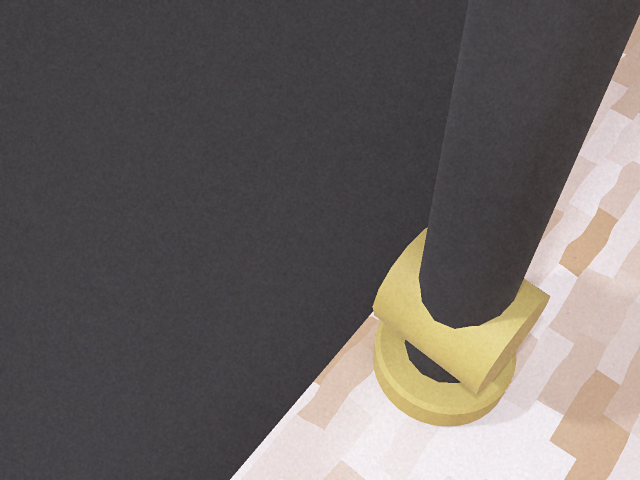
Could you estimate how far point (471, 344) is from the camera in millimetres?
498

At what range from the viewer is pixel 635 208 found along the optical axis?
0.726 meters

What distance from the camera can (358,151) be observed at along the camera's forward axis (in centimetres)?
180.7

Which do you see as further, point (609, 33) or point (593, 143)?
point (593, 143)

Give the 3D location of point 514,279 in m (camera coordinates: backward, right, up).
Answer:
(-0.449, 0.121, -0.024)

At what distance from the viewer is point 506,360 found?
553 millimetres

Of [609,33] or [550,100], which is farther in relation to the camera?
[550,100]

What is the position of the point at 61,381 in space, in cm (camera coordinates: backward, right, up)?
(-145.1, -51.8, -28.4)

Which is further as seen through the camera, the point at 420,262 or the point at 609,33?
the point at 420,262

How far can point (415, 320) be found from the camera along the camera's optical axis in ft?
1.702

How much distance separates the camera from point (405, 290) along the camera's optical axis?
51.9cm

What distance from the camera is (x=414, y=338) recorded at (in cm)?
52.9

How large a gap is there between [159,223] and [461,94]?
4.613 ft

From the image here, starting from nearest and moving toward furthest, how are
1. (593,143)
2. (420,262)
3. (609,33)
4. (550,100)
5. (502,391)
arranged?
(609,33)
(550,100)
(420,262)
(502,391)
(593,143)

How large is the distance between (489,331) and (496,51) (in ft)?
0.800

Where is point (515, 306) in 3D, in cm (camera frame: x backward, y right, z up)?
(-49.6, 13.4, -4.6)

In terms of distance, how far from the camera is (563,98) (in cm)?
30.4

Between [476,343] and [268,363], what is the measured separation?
1.022 meters

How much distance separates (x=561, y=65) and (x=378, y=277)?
132.0cm

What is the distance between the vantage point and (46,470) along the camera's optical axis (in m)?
1.351

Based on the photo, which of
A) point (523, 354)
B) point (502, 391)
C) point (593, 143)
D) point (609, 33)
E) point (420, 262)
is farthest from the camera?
point (593, 143)

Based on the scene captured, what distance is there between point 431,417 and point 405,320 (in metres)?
0.104

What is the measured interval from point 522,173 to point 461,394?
274 millimetres
